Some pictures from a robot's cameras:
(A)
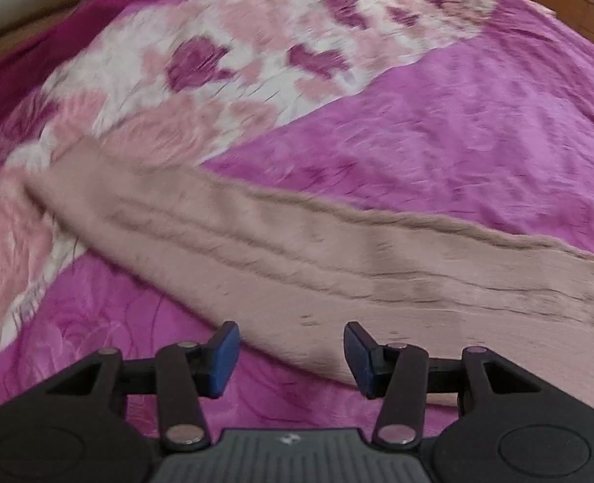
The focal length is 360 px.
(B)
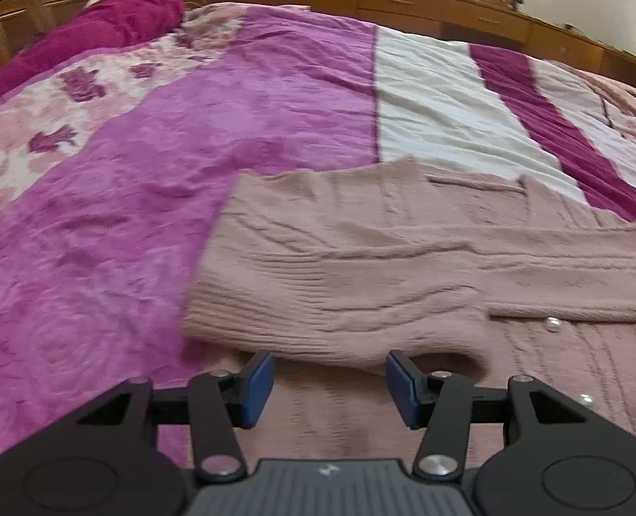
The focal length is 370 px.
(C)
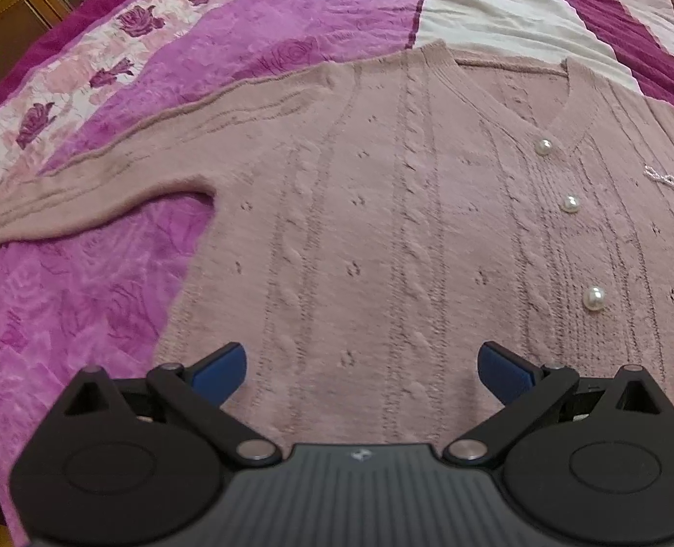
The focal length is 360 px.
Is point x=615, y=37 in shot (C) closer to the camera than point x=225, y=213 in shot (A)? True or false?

false

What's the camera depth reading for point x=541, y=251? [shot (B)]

12.0 in

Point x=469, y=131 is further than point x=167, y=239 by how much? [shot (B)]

9.5 in

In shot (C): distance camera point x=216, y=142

11.2 in

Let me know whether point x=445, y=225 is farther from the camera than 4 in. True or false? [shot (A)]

true

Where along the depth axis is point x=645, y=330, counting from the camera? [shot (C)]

5.8 in

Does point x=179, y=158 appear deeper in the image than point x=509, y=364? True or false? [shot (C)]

true

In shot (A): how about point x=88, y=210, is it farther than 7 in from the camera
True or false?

true

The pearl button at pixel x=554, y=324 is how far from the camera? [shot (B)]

9.0 in

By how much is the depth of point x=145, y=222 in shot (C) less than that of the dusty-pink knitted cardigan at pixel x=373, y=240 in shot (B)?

1.9 in

